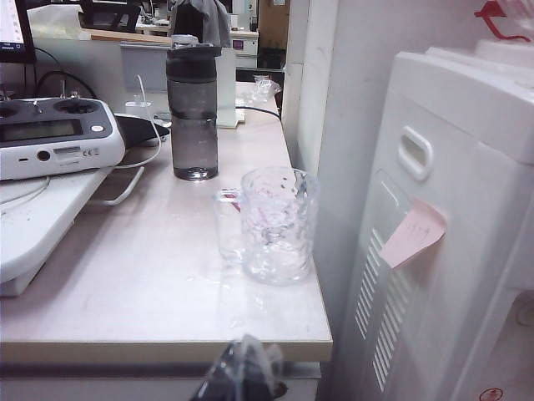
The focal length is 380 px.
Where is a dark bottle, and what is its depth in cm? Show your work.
Pixel: (193, 109)
Edges: (191, 180), (193, 47)
Apparent size = √((193 − 191)² + (180 − 47)²) = 133 px
Actual size ≈ 19.4 cm
Depth = focal length × actual size ÷ apparent size = 380 × 19.4 ÷ 133 = 55.4 cm
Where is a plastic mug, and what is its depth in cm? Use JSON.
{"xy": [275, 224], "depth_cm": 34.6}
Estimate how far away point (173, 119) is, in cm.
56.4
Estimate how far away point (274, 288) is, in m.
0.378
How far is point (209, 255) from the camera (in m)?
0.421
